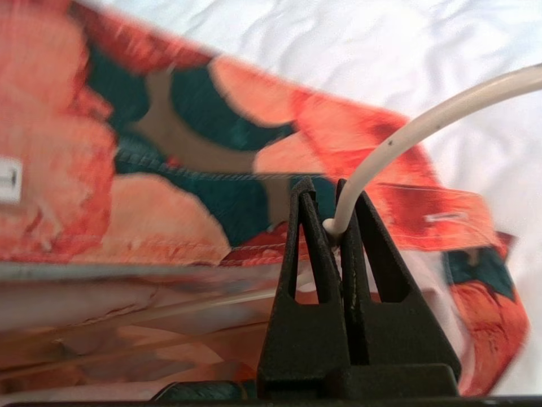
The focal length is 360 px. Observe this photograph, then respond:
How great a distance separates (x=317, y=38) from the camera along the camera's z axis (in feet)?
1.277

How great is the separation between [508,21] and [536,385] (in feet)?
1.045

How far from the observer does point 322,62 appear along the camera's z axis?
38.1cm

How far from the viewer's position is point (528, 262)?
0.906 feet

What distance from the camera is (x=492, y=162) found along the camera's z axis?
0.305 meters

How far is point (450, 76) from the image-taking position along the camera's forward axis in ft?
1.098

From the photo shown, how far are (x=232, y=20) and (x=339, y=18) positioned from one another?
125 mm

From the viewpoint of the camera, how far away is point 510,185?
0.968ft

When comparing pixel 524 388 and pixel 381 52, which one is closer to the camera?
pixel 524 388

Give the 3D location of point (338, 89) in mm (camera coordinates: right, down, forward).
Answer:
(69, -118, 368)

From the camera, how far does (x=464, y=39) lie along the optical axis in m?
0.338

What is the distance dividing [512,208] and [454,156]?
6.7 centimetres

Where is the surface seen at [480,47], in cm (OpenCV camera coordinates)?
(20.1, -15.0, 33.0)

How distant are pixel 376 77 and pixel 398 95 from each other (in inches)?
1.24

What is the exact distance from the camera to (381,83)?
14.05 inches

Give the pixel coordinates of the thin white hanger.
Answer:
(449, 113)
